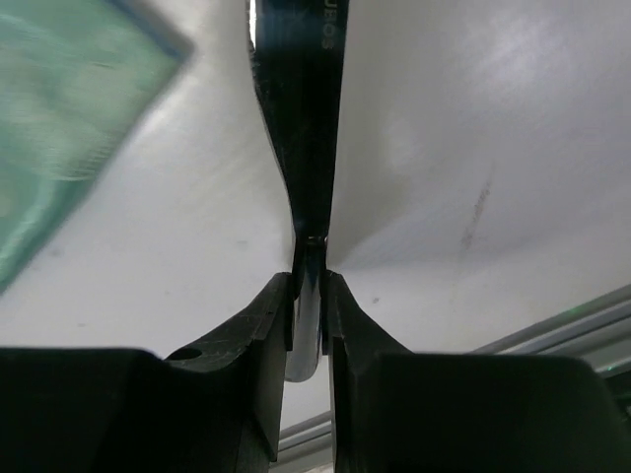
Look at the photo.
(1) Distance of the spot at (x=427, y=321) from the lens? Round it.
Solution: It's about 0.18 m away.
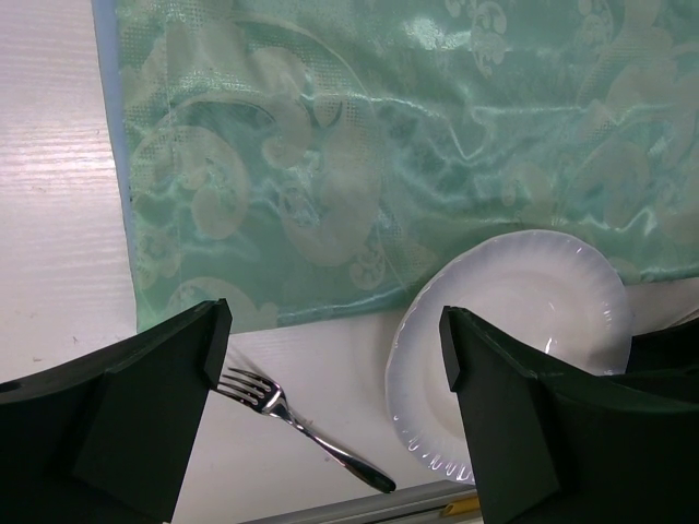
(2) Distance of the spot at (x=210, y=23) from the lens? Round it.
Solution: It's about 0.25 m away.
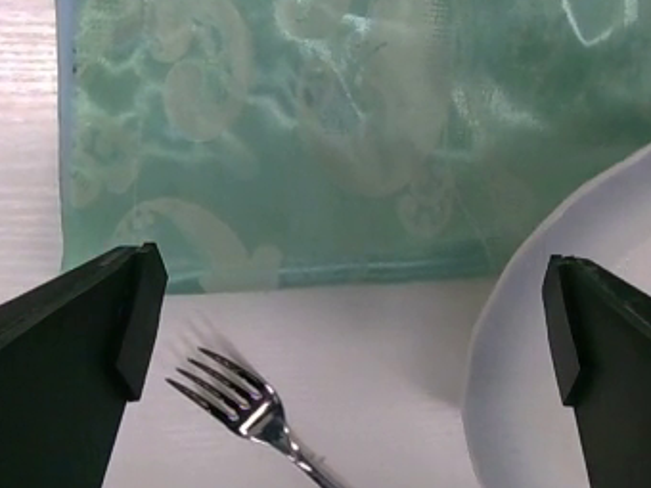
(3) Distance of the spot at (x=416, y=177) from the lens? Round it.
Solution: It's about 0.34 m away.
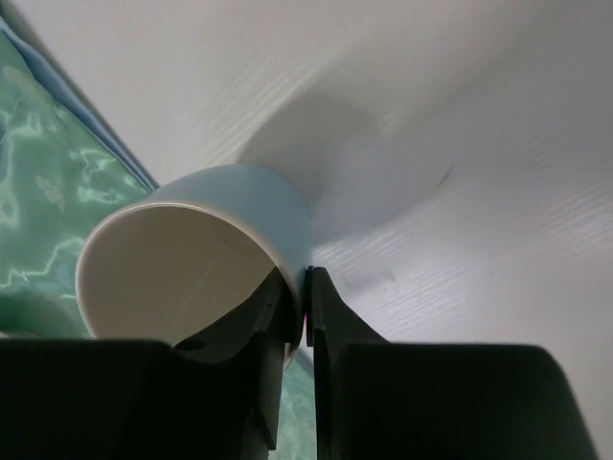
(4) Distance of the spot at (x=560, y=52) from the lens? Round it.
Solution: It's about 0.16 m away.
